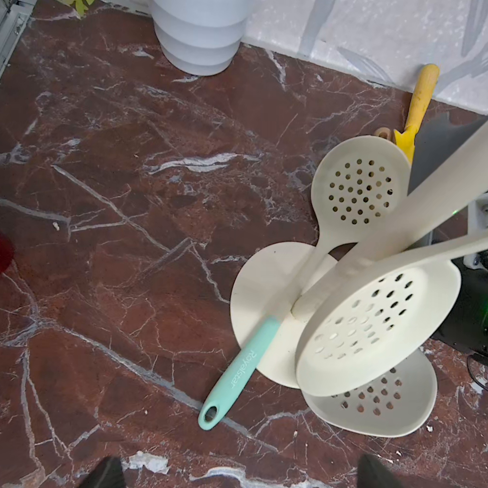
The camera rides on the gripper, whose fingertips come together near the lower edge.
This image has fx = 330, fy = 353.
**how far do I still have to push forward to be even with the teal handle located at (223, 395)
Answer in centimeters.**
about 14.4 centimeters

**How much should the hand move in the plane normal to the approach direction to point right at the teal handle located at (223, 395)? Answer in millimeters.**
left: 16 millimeters; down: 111 millimeters

